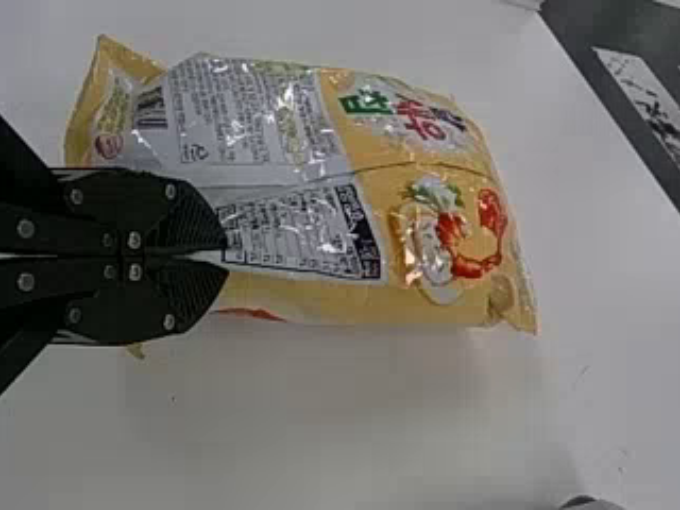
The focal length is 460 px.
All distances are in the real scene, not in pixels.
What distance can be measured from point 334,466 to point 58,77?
29.4 centimetres

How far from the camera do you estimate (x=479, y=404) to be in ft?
0.855

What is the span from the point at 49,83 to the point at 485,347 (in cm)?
32.2

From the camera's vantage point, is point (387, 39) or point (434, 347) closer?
point (434, 347)

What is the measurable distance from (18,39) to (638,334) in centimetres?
47.8

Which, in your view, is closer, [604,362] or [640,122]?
[604,362]

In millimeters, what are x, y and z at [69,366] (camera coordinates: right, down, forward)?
(-123, 51, 217)

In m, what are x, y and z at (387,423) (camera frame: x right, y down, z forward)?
(0.025, 0.088, 0.240)

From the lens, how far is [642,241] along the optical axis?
1.278 ft

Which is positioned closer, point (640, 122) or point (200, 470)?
point (200, 470)

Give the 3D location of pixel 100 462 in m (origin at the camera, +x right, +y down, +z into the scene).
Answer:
(-0.100, 0.087, 0.200)

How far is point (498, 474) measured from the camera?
0.241 meters

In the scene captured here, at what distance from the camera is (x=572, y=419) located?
0.272m

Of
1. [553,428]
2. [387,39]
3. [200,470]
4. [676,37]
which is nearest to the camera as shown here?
[200,470]

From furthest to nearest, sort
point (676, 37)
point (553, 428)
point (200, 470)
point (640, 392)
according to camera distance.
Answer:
point (676, 37)
point (640, 392)
point (553, 428)
point (200, 470)

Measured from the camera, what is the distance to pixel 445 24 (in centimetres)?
49.8

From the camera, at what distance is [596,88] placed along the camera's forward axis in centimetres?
218.7

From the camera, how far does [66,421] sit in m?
0.205

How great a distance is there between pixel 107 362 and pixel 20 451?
45mm

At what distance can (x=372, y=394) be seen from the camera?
0.247m

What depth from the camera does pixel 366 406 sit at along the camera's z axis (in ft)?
0.795

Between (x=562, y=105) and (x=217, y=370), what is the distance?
17.42 inches

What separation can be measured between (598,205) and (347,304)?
0.987 ft
